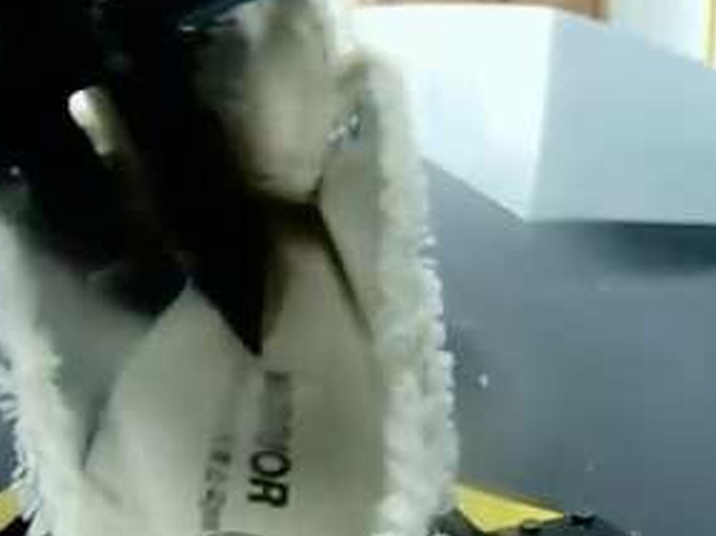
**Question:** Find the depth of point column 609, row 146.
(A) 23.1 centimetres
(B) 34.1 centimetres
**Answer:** B

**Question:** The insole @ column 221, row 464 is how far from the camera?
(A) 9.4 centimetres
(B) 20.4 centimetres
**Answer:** A

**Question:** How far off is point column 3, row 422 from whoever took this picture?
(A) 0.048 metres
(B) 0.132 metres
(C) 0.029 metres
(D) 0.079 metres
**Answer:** B

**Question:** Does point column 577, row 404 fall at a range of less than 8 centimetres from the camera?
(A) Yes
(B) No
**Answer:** B

